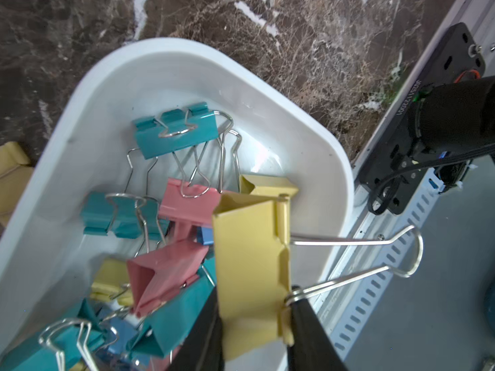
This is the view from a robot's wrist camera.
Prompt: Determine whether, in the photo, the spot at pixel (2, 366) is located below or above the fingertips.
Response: below

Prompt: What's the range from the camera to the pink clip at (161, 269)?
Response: about 12.0 cm

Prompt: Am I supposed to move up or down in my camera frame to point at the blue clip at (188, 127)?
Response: up

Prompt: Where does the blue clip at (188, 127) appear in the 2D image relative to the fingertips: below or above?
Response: above

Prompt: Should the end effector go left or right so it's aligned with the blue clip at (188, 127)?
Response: left

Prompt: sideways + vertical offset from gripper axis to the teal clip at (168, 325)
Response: 4.8 cm to the left, 3.5 cm down

